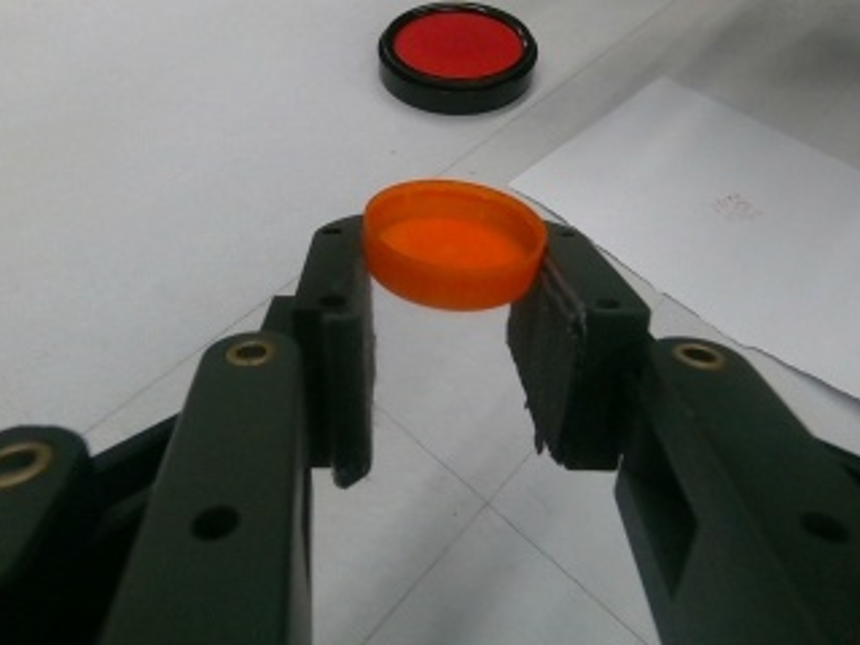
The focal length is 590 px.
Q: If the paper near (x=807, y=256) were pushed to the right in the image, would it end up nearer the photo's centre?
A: No
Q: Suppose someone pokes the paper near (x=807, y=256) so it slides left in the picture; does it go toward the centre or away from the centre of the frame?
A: Toward the centre
